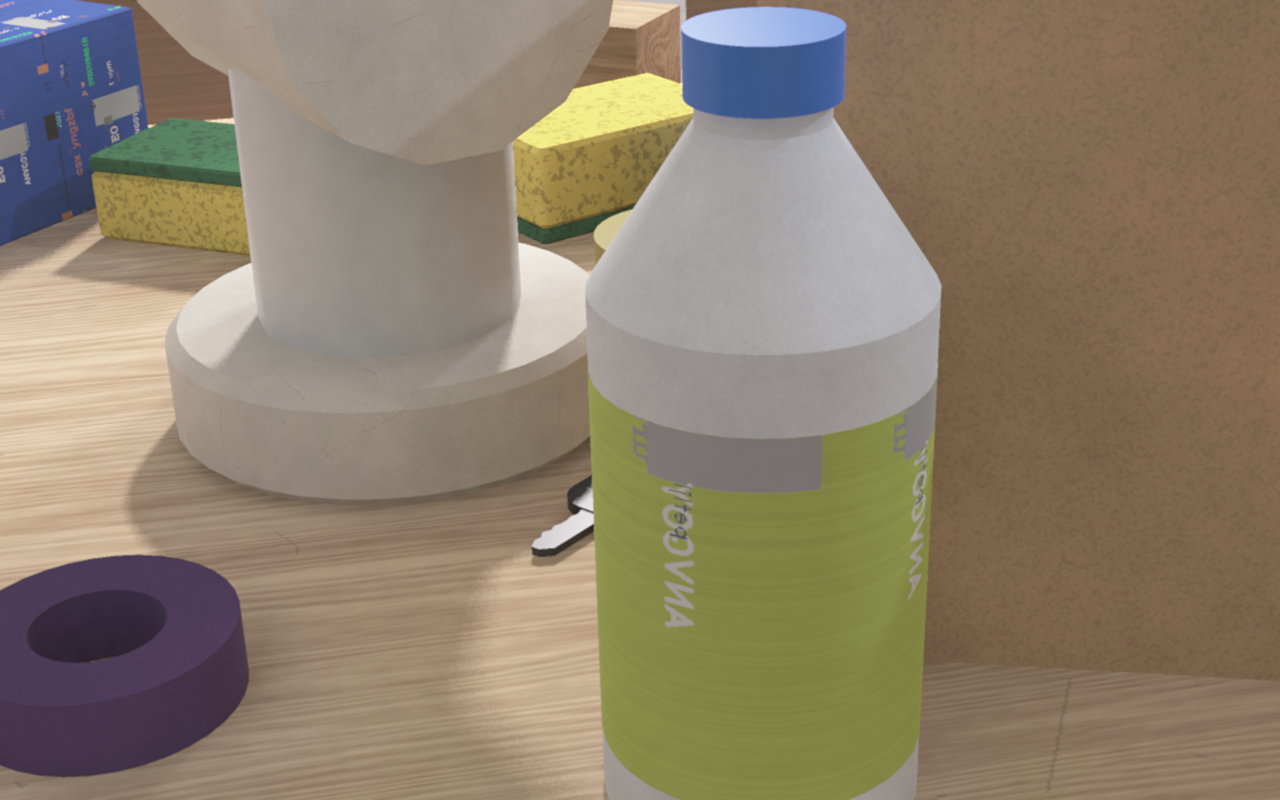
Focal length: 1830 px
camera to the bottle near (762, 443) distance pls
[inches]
13.0 inches
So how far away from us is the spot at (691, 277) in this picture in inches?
12.9 inches
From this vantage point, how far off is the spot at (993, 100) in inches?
15.0 inches
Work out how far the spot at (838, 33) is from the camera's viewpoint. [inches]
12.8 inches
